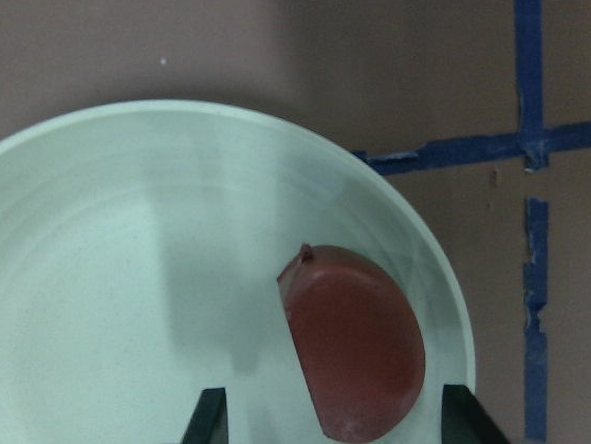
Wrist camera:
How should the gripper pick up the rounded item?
Close the fingers gently around its sides and lift it straight up without squashing it.
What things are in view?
A pale dish, a reddish-brown rounded object, blue tape on a brownish surface, and dark gripper fingertips.
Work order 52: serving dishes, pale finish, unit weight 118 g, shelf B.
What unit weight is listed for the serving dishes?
118 g
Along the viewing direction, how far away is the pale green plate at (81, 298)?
About 0.172 m
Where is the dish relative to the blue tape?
Next to it, partly covering it
